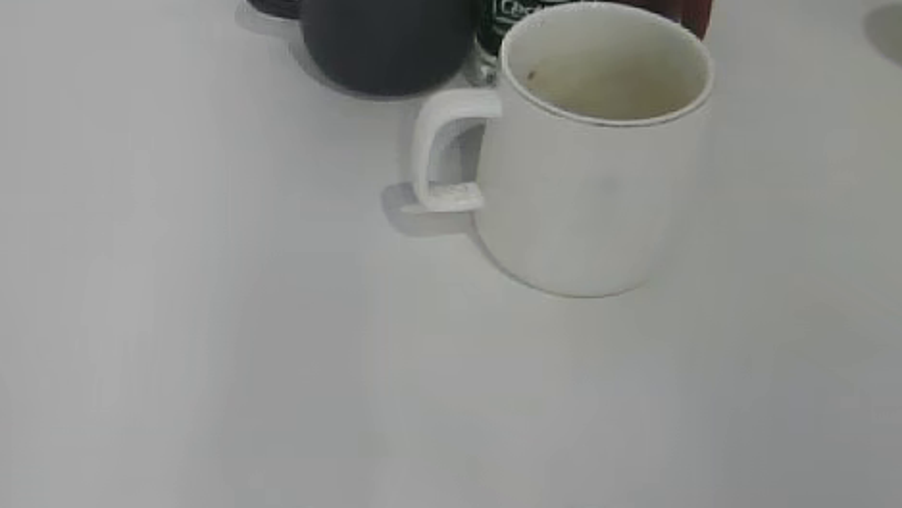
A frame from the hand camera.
To fit around the cup at pixel 566,206, the fingers should spread 9.7 centimeters.
Of the black mug at pixel 383,10 and the cup at pixel 566,206, the camera is farther from the black mug.
